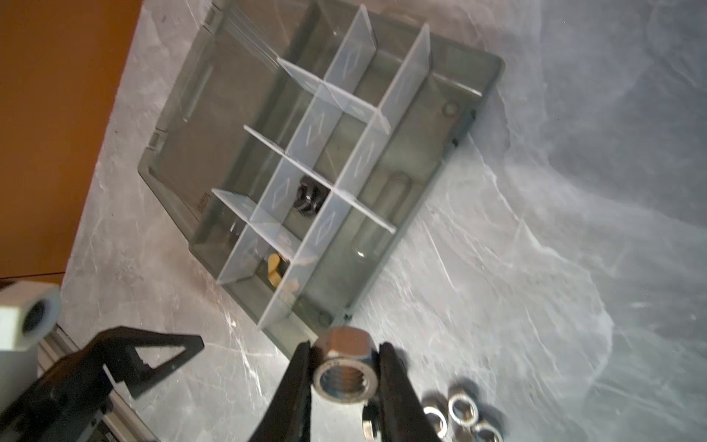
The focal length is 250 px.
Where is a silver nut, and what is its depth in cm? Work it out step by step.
Position in the image: (344, 379)
Edge pixels: (315, 365), (375, 365)
Span in pixels = 375 - 315 = 60 px
Physical span: about 1.9 cm
Distance from the camera = focal length * physical span / span in pixels = 250 * 1.9 / 60 = 7.9 cm
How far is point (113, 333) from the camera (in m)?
0.224
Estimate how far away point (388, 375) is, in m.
0.071
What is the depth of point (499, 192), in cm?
22.3
